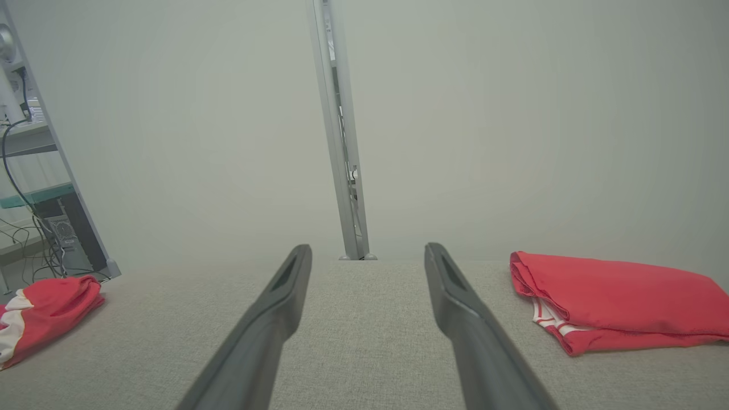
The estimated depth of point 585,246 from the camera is 69cm.
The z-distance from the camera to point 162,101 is 81cm.
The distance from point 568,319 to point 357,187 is 58cm.
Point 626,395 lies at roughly 22cm from the camera.
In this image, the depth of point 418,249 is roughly 80cm.
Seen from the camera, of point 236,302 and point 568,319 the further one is point 236,302.
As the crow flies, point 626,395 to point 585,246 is 58cm.
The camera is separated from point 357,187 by 79cm.
